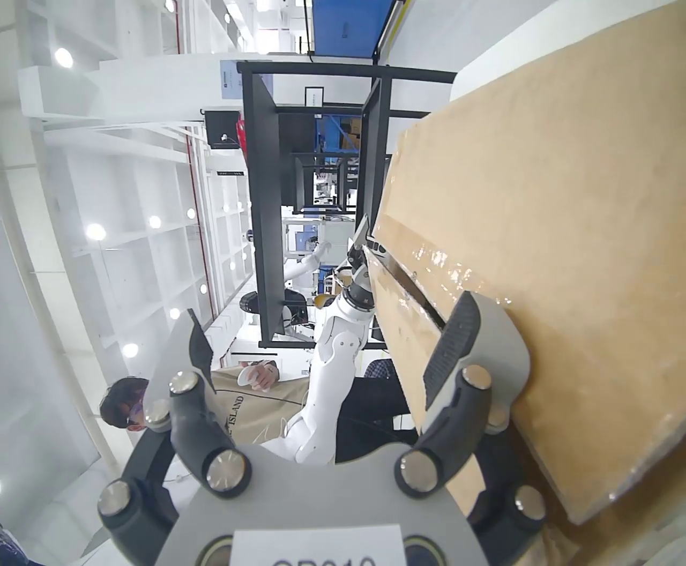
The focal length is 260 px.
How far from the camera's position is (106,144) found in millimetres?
3311

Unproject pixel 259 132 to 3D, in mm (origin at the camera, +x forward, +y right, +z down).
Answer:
(660, -205, -386)

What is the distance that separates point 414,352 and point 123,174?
5.035 meters

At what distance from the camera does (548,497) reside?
2.75 inches

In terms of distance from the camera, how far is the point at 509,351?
7.7cm

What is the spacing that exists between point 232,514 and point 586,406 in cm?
8.8

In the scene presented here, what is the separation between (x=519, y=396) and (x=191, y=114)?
370.2 centimetres

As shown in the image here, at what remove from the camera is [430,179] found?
167 millimetres

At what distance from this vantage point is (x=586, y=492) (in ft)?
0.197

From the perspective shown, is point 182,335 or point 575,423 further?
point 182,335

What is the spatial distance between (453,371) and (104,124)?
436.3cm

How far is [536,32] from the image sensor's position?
0.880ft

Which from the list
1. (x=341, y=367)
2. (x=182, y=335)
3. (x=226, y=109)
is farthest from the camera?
(x=226, y=109)

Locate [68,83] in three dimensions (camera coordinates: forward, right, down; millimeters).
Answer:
(2635, -3128, -2312)

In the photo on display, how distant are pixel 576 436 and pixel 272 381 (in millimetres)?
1024

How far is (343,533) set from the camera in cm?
4.7

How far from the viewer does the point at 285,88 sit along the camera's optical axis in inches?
104.35

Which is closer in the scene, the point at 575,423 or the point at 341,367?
the point at 575,423

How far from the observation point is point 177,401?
0.236ft

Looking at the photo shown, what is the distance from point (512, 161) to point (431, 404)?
0.096 m

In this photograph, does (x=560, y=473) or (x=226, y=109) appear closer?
(x=560, y=473)

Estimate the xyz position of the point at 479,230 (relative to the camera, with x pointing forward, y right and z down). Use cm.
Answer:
(11.4, 6.3, -2.2)

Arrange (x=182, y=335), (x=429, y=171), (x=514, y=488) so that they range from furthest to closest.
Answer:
(x=429, y=171) → (x=182, y=335) → (x=514, y=488)
